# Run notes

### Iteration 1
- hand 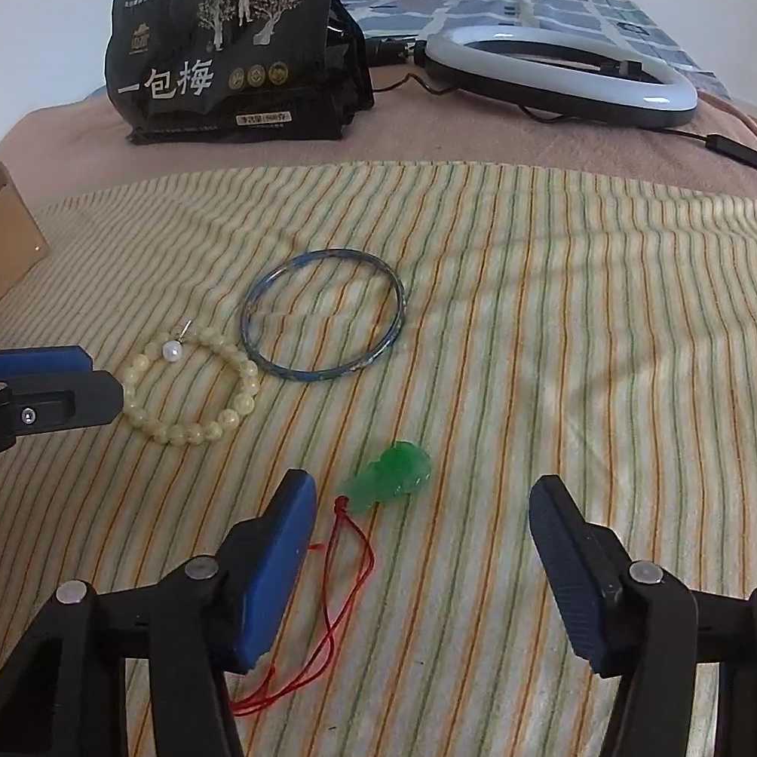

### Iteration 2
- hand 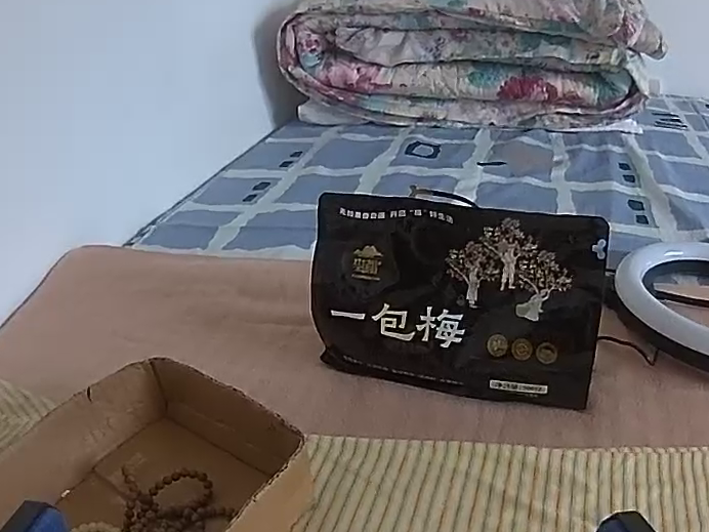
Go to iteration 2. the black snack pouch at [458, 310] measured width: 6.1 inches.
